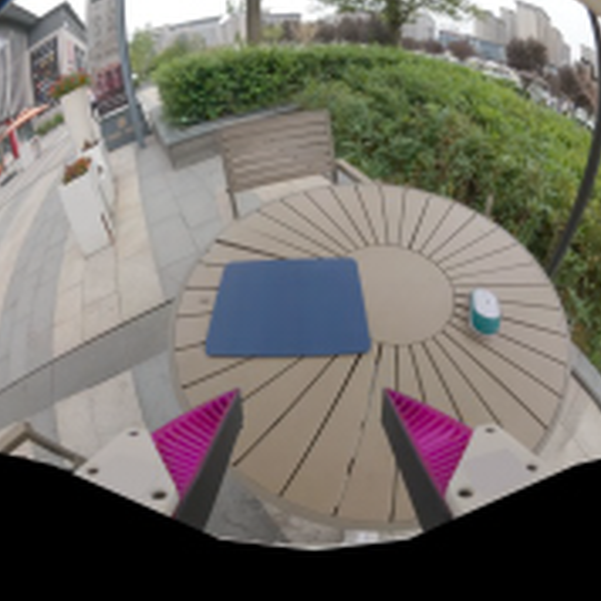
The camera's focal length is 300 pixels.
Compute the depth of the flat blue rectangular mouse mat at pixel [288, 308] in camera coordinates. 497 millimetres
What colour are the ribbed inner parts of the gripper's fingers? They are bright magenta.
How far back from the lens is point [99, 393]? 1147 millimetres
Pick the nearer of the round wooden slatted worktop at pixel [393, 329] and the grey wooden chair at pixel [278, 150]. the round wooden slatted worktop
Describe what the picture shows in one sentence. A gripper with two fingers reaches towards a slatted outdoor table holding a flat mat and a small rounded object, with paving and greenery around it.
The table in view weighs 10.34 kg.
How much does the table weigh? 10.34 kg
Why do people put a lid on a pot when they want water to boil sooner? The lid keeps heat and steam in, so the water warms up faster.
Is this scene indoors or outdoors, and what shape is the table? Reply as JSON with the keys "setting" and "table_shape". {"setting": "outdoors", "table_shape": "round"}
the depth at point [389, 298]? 503 millimetres
